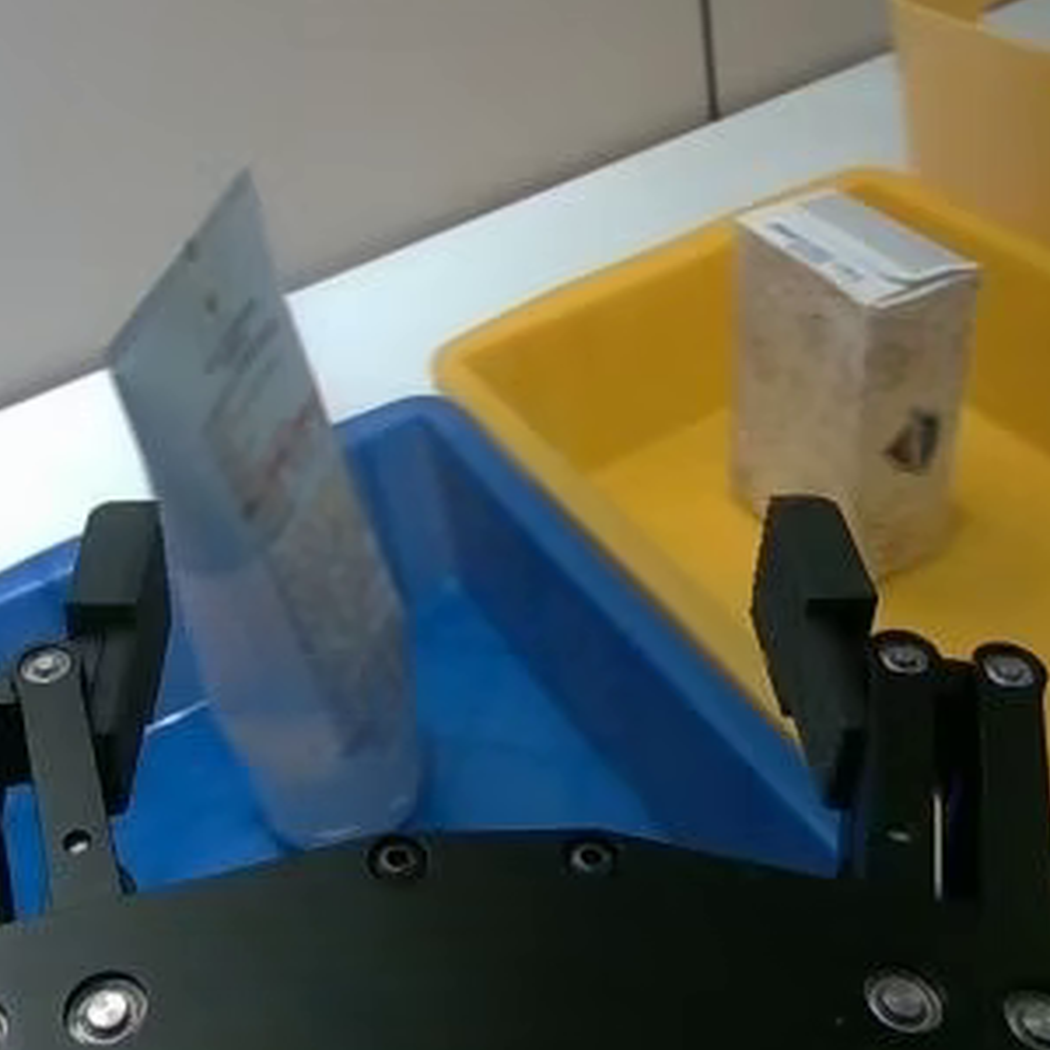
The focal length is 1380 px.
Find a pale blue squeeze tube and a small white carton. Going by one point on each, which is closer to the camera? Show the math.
Pale blue squeeze tube: pixel (288, 603), depth ≈ 29.2 cm
Small white carton: pixel (848, 302), depth ≈ 33.8 cm
Compare the depths: 29.2 < 33.8
Closer: pale blue squeeze tube
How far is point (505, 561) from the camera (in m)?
0.37
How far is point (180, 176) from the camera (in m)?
0.53
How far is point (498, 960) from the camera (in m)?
0.11
